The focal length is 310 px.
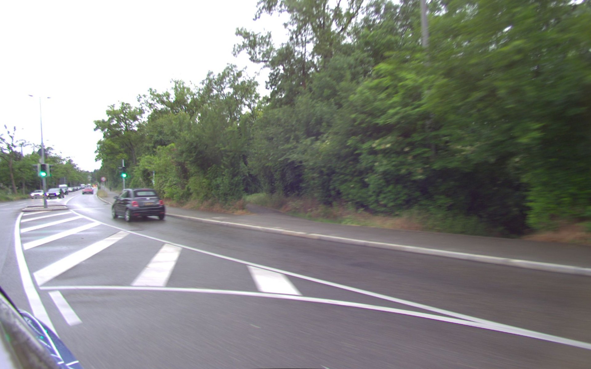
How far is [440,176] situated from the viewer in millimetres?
11840

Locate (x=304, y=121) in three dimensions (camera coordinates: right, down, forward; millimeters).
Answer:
(745, -3267, 16739)

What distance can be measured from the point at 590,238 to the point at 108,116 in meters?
71.8

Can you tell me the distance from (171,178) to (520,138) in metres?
24.7

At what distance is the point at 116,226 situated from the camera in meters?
12.3

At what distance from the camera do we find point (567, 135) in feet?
25.6

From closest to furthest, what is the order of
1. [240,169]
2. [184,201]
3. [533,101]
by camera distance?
1. [533,101]
2. [240,169]
3. [184,201]

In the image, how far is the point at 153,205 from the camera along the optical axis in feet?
42.9

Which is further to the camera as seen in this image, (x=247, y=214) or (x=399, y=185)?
(x=247, y=214)

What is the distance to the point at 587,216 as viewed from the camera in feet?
25.0

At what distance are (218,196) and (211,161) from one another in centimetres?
250

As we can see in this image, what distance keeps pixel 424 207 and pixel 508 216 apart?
375cm

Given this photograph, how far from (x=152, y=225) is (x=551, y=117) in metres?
13.4

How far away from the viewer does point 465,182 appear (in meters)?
11.8

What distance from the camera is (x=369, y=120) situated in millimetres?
12187

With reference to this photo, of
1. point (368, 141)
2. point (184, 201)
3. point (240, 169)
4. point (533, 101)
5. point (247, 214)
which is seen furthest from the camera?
point (184, 201)

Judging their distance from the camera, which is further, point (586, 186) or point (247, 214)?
point (247, 214)

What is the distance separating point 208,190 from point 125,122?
2220 inches

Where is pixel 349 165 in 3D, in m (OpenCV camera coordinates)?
(2.60, -0.75, 13.61)

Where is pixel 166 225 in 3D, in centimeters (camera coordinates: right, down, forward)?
(-508, 168, 1250)

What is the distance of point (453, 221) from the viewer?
35.4 ft

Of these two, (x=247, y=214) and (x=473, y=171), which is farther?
(x=247, y=214)

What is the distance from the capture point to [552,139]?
25.8 feet
